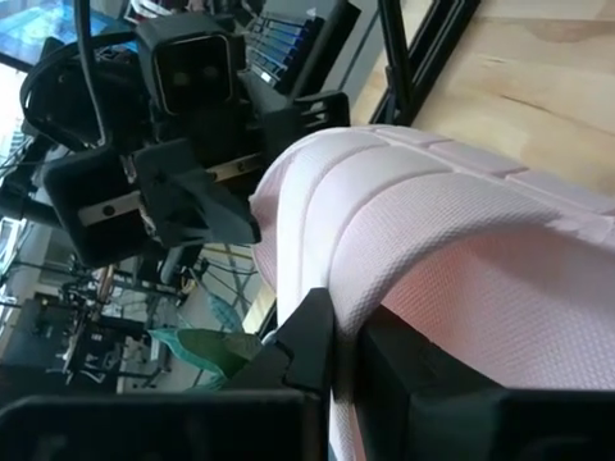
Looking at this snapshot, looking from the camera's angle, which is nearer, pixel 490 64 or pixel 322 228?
pixel 322 228

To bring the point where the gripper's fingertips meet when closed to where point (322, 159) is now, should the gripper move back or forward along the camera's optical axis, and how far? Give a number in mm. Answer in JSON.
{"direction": "forward", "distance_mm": 38}

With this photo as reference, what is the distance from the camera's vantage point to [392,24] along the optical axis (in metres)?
0.554

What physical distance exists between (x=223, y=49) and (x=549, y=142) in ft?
1.077

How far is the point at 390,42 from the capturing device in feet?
1.850

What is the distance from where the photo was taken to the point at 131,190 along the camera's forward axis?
0.223m

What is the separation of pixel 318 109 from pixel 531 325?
17.1 centimetres

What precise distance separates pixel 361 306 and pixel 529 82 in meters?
0.458

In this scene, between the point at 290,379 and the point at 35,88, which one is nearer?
the point at 290,379

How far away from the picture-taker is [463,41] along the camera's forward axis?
56.0 cm

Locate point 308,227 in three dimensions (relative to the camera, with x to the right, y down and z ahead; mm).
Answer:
(0, -1, 128)

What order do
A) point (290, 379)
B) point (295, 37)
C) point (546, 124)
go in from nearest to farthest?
point (290, 379), point (546, 124), point (295, 37)

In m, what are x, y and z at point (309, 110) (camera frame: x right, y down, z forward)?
(0.001, -0.072, 0.249)

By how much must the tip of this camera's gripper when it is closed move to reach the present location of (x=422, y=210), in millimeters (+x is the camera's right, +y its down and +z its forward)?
(17, -25, -19)

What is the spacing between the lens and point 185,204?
0.209 metres

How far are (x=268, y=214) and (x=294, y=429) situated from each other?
153mm

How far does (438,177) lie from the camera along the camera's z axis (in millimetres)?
105

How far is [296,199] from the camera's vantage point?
0.146m

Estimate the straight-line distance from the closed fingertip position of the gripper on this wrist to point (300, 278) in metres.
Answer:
0.021

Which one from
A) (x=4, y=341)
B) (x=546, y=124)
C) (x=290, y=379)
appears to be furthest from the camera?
(x=4, y=341)

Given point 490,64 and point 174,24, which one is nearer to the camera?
point 174,24

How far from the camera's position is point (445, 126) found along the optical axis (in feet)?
1.763

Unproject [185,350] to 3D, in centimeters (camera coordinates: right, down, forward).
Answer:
(-13.7, 13.3, 45.7)

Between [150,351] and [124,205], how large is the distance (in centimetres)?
503.8

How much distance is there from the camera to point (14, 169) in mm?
912

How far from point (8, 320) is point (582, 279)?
515.9 centimetres

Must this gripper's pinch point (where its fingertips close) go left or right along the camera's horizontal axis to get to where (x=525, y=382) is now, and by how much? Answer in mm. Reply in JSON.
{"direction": "right", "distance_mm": 61}
